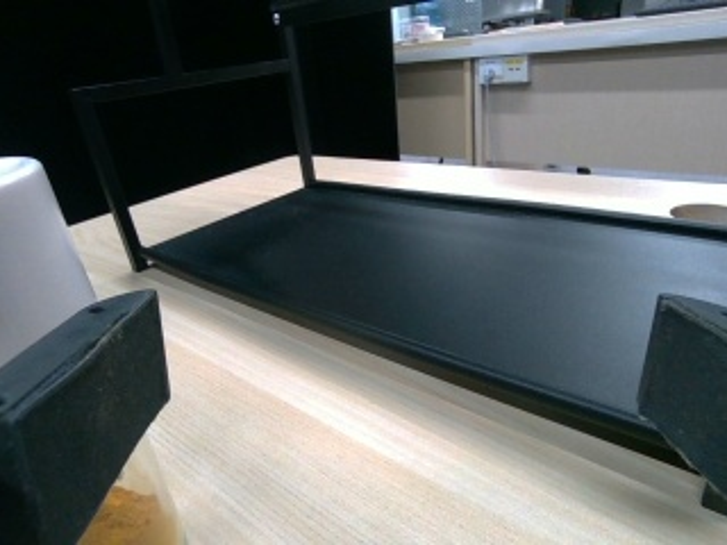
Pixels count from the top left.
Please tell me the depth of point (659, 66) as seen from the camera. Tell me briefly.
The picture puts point (659, 66) at a depth of 1370 mm.
distance from camera to point (412, 466)? Tell me briefly.
Point (412, 466) appears at a camera distance of 191 mm.
From where this photo was taken, how far away is point (407, 375)? Answer in a sentence.
In this image, the depth of point (407, 375) is roughly 241 mm.
quick check: point (696, 191) or point (503, 132) closer to cam? Answer in a sentence.
Between point (696, 191) and point (503, 132), the one more in the foreground is point (696, 191).
Along the viewing direction, how far away is point (653, 135)? Answer in a sentence.
The distance from the camera to point (653, 135) comes out to 1449 mm.
